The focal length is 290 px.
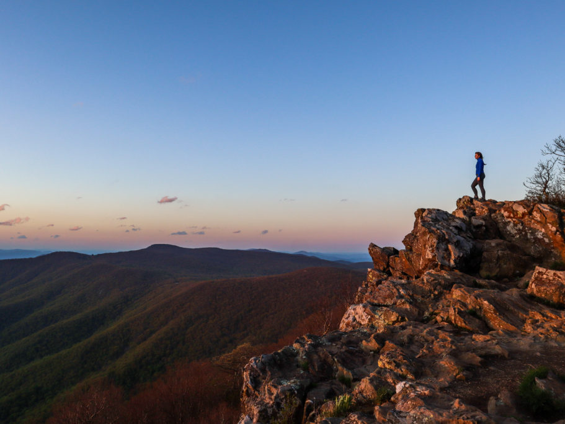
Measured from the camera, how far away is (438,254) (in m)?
23.4

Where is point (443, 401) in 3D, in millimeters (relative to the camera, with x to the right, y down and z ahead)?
(4953, 5864, 9146)

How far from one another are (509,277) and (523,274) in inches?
36.4

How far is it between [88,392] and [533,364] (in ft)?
296

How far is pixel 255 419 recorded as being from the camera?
1244cm

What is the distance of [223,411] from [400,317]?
39998mm

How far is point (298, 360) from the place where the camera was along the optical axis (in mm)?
15837

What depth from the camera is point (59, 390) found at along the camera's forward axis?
78062 millimetres

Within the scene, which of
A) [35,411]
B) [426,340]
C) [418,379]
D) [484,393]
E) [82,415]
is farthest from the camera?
[35,411]

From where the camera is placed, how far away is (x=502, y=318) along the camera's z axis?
51.8 ft

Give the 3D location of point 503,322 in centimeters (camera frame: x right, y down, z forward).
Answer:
(1154, 579, 1556)

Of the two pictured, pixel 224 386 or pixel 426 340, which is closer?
pixel 426 340

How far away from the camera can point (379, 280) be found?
89.1 ft

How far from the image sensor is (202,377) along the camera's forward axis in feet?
227

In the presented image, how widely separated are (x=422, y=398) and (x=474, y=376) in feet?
11.2

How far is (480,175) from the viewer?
28.0 m

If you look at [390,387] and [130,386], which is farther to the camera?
[130,386]

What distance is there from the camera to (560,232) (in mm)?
22289

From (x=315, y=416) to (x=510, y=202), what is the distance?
2592 centimetres

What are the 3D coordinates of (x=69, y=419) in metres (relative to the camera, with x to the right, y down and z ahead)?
(-36.71, 35.89, 50.10)

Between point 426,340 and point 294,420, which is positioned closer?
point 294,420

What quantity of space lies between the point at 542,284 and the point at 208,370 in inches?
2969

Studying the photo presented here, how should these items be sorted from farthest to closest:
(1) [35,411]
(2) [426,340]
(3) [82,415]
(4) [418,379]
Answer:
1. (1) [35,411]
2. (3) [82,415]
3. (2) [426,340]
4. (4) [418,379]
